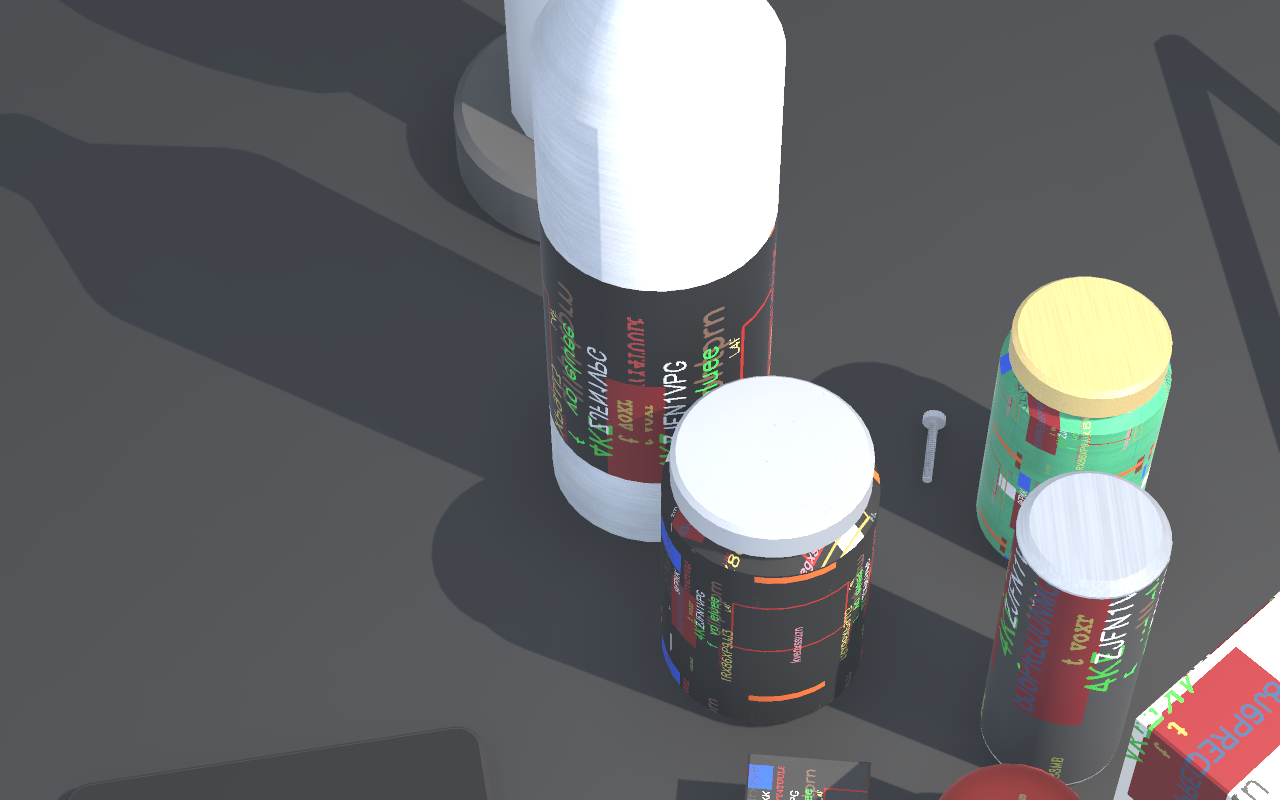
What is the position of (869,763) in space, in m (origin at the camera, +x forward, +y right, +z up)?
(0.916, 0.083, -0.131)

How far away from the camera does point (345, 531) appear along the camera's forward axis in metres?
1.028

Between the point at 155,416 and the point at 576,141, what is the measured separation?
0.962 ft

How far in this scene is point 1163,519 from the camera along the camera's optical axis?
866mm

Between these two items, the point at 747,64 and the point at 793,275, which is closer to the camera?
the point at 747,64

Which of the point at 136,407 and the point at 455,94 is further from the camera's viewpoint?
the point at 455,94

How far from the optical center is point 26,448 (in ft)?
3.462

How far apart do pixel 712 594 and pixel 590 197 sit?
14.9 cm

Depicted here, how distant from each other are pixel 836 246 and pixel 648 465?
187 mm

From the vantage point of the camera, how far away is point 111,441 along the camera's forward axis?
105.7 cm

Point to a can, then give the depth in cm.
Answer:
(1074, 623), 86.3 cm

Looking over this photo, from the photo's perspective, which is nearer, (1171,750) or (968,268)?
(1171,750)

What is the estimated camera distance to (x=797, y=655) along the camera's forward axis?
3.046ft

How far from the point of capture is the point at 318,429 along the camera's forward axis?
1.060 meters

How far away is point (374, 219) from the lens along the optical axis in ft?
3.718

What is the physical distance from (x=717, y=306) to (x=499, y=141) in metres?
0.231

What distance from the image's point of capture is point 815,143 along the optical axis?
3.806 ft

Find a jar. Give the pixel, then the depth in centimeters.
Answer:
(767,548), 87.8 centimeters

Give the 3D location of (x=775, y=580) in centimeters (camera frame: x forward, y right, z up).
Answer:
(88.8, 4.7, -6.3)
